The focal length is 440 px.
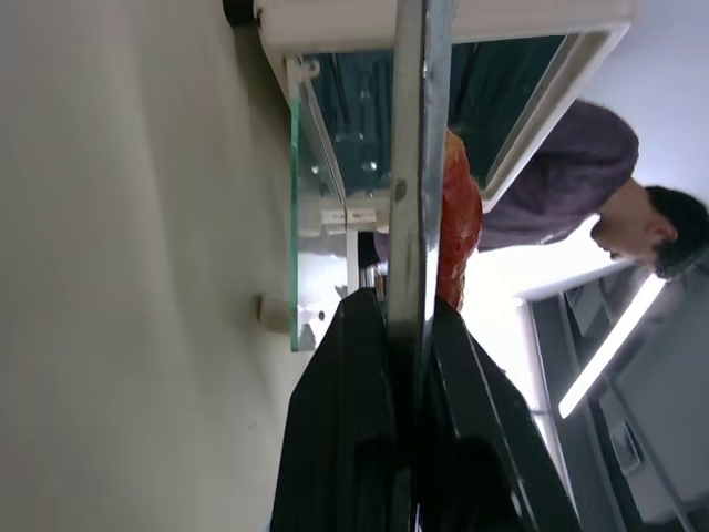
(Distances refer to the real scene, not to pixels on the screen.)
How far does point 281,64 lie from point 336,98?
8.3 cm

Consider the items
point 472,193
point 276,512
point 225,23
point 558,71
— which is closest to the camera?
point 276,512

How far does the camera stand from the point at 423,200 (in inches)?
2.47

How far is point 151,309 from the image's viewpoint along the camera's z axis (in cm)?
13.6

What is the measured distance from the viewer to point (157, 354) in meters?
0.139

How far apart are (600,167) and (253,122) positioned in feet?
2.702

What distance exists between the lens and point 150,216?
0.137 m

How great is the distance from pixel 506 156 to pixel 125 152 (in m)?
0.353

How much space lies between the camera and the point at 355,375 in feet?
0.204

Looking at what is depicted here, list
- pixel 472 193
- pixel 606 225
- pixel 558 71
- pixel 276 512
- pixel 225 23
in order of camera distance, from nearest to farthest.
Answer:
pixel 276 512
pixel 472 193
pixel 225 23
pixel 558 71
pixel 606 225

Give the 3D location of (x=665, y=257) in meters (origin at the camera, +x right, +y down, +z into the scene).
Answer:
(0.655, -0.021, 0.908)

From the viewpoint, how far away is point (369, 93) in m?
0.313

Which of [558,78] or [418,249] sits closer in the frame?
[418,249]

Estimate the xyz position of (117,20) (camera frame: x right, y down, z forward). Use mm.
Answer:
(-67, -71, 123)

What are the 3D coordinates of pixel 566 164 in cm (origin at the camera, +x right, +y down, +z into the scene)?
(41.7, -20.3, 85.0)

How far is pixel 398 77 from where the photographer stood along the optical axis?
65mm

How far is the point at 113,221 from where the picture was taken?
12.0cm

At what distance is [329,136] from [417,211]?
0.300 metres

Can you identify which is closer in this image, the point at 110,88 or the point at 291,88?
the point at 110,88

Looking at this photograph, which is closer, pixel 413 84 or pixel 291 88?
pixel 413 84

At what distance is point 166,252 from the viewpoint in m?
0.145
